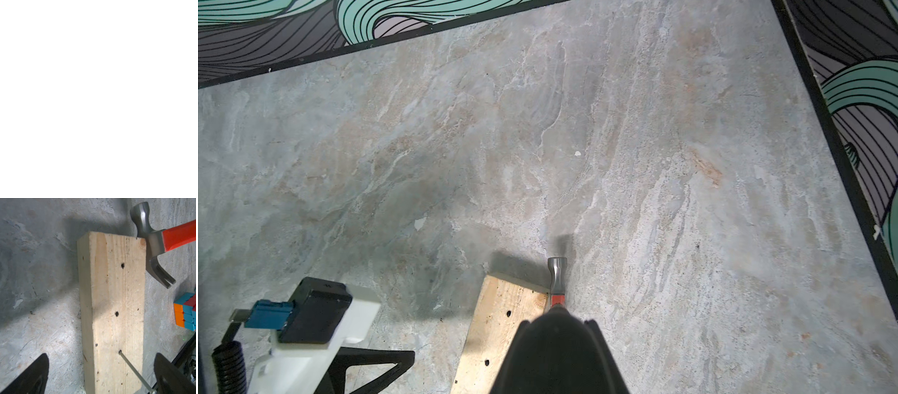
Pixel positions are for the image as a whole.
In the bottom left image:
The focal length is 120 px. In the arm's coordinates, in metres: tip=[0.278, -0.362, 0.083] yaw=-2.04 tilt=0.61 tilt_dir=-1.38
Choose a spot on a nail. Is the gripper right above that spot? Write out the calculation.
Nail: at (133, 369)
Where the gripper would land: (74, 325)
Error right in the picture ≈ 0.049 m
Error up in the picture ≈ -0.038 m
Picture right, in the arm's axes = (cos(yaw), sin(yaw)) = (cos(-2.04), sin(-2.04)) = (-0.452, -0.892)
Picture up, in the arm's axes = (-sin(yaw), cos(yaw)) = (0.892, -0.452)
Move = error right × picture right + error up × picture up = 0.049 × (-0.452, -0.892) + (-0.038) × (0.892, -0.452) = (-0.056, -0.027) m
Target = tip + move = (0.278, -0.362) + (-0.056, -0.027) = (0.222, -0.389) m
Length of the move = √((-0.056)² + (-0.027)²) = 0.062 m
Lined up (within 0.02 m)? 0.062 ≥ 0.02, so no
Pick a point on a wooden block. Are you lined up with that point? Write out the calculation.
Wooden block: at (110, 292)
Where the gripper would land: (74, 325)
Error right in the picture ≈ 0.028 m
Error up in the picture ≈ 0.044 m
Picture right, in the arm's axes = (cos(yaw), sin(yaw)) = (cos(-2.04), sin(-2.04)) = (-0.452, -0.892)
Picture up, in the arm's axes = (-sin(yaw), cos(yaw)) = (0.892, -0.452)
Move = error right × picture right + error up × picture up = 0.028 × (-0.452, -0.892) + 0.044 × (0.892, -0.452) = (0.027, -0.045) m
Target = tip + move = (0.278, -0.362) + (0.027, -0.045) = (0.305, -0.407) m
Length of the move = √(0.027² + (-0.045)²) = 0.052 m
Lined up (within 0.02 m)? 0.052 ≥ 0.02, so no
